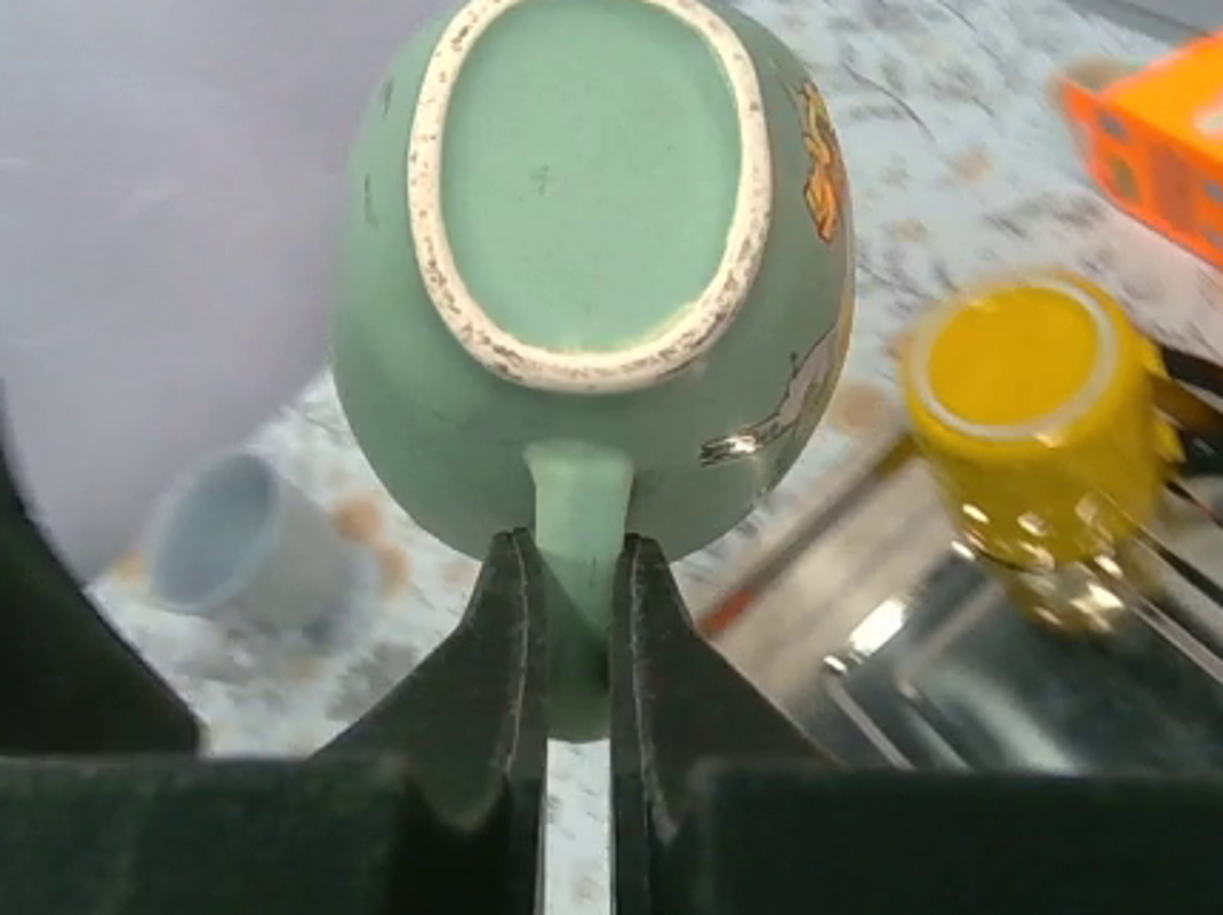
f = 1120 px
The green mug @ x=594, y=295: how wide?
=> ~0.066 m
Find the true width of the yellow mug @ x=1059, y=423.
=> ~0.117 m
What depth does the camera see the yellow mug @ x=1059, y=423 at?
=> ~0.377 m
